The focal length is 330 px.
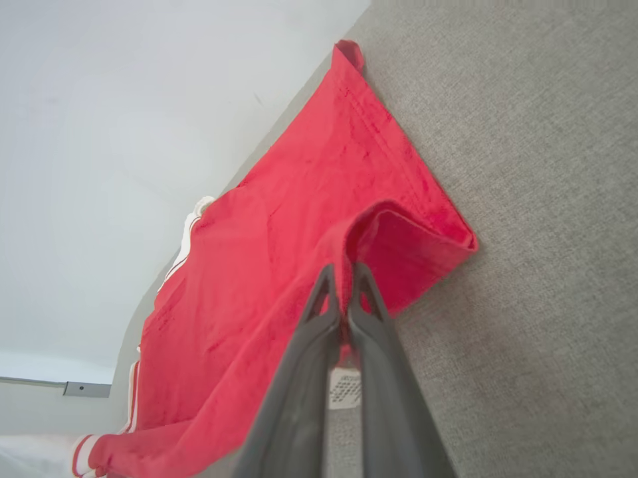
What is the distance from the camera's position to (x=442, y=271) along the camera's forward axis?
0.15m

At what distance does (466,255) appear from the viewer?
0.459 feet

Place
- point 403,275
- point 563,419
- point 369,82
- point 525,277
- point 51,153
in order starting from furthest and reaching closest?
point 51,153, point 369,82, point 403,275, point 525,277, point 563,419

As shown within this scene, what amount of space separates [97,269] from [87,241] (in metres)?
0.09

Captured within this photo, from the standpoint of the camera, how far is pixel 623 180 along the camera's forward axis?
0.348ft

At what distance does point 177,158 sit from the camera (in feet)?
2.10

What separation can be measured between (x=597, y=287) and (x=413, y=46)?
20.4 centimetres

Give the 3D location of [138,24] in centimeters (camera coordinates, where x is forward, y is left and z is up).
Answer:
(49.5, 25.1, 30.0)

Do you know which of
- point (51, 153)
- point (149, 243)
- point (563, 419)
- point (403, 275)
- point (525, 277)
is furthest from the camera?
point (149, 243)

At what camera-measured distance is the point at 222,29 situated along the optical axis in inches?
19.95

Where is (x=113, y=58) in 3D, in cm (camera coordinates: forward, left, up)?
(52.3, 30.1, 26.5)

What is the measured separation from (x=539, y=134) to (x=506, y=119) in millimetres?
20

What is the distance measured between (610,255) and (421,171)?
0.10m

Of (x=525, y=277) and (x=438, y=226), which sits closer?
(x=525, y=277)

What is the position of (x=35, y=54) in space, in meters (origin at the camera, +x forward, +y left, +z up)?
(0.509, 0.406, 0.264)

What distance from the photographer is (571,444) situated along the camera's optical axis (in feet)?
0.31

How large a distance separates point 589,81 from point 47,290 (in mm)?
1068

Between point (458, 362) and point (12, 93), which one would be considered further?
point (12, 93)

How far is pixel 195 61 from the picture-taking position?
1.749 ft

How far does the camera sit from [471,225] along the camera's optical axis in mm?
145

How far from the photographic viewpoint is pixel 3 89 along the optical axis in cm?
53.5

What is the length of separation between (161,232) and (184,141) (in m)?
0.23
